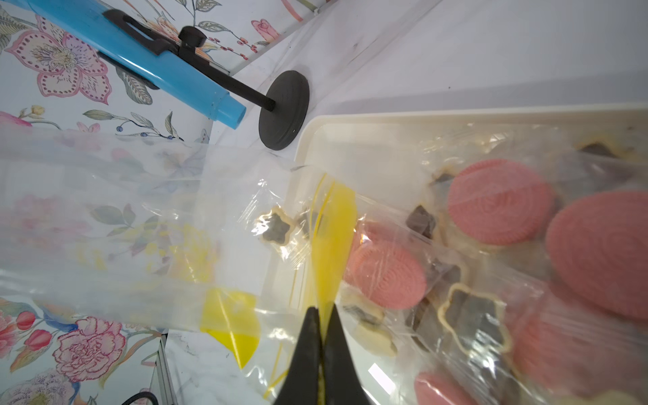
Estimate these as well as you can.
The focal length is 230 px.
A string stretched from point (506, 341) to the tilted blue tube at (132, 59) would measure 30 centimeters.
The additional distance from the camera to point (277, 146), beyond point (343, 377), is 27 centimeters.
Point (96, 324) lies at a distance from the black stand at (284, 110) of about 70 centimeters.
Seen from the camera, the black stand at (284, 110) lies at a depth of 31 centimeters.
